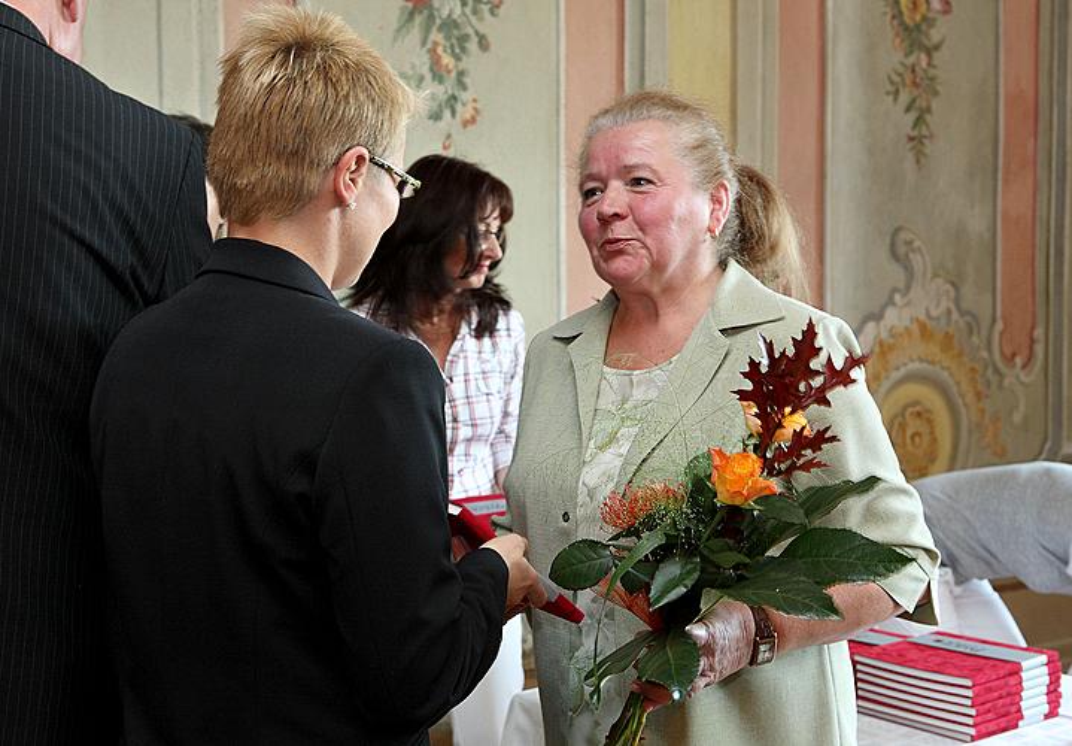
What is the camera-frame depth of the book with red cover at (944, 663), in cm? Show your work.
Edge pixels: (855, 641), (1030, 671)
Physical size across the view ≈ 33.6 cm
Apparent size = sqrt((1030 - 855)^2 + (671 - 641)^2) = 178 px
Focal length ≈ 1340 px
Distance = focal length * physical size / apparent size = 1340 * 33.6 / 178 = 252.9 cm
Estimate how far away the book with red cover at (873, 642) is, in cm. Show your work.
Edge pixels: (851, 659), (909, 636)
Physical size across the view ≈ 12.8 cm
Apparent size = sqrt((909 - 851)^2 + (659 - 636)^2) = 62 px
Distance = focal length * physical size / apparent size = 1340 * 12.8 / 62 = 276.6 cm
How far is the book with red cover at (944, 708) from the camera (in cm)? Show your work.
Edge pixels: (860, 710), (1061, 700)
Physical size across the view ≈ 37.1 cm
Apparent size = sqrt((1061 - 860)^2 + (710 - 700)^2) = 201 px
Distance = focal length * physical size / apparent size = 1340 * 37.1 / 201 = 247.3 cm
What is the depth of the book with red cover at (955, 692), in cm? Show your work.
Edge pixels: (858, 677), (1053, 681)
Physical size across the view ≈ 36.0 cm
Apparent size = sqrt((1053 - 858)^2 + (681 - 677)^2) = 195 px
Distance = focal length * physical size / apparent size = 1340 * 36.0 / 195 = 247.4 cm
